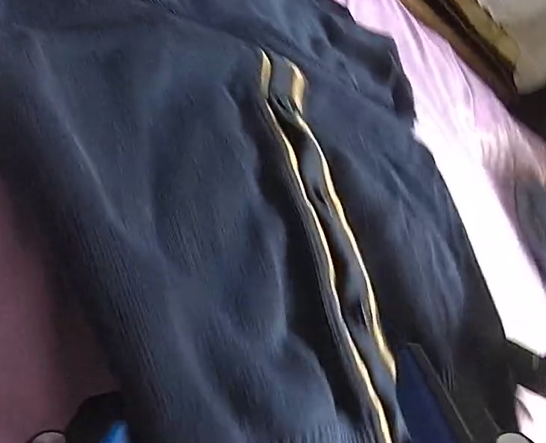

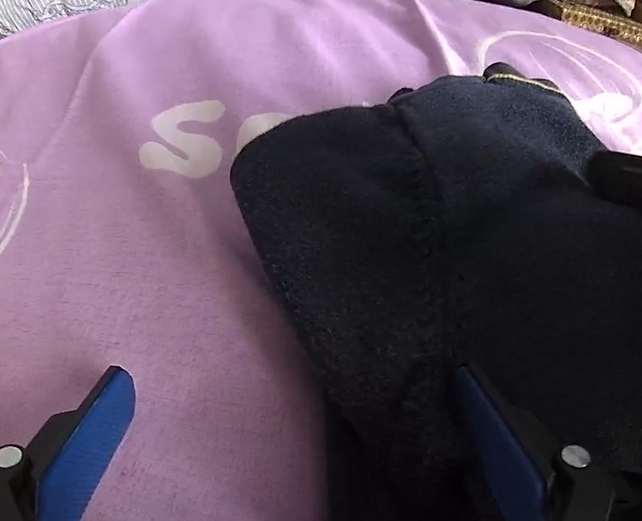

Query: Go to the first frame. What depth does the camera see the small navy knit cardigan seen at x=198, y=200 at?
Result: Approx. 16.4 cm
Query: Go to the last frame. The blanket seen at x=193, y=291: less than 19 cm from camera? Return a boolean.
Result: True
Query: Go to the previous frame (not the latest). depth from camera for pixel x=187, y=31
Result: Approx. 20.4 cm
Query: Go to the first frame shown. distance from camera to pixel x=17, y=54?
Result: Approx. 12.3 cm
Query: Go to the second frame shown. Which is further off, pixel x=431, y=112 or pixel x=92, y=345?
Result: Pixel x=431, y=112
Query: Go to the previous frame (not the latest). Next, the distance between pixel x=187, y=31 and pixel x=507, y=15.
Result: Approx. 79.9 cm
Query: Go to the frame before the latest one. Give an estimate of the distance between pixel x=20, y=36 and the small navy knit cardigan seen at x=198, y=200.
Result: Approx. 8.9 cm
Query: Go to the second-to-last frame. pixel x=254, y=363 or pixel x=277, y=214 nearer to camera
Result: Pixel x=254, y=363
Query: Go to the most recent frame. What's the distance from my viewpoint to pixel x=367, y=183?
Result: Approx. 13.6 cm
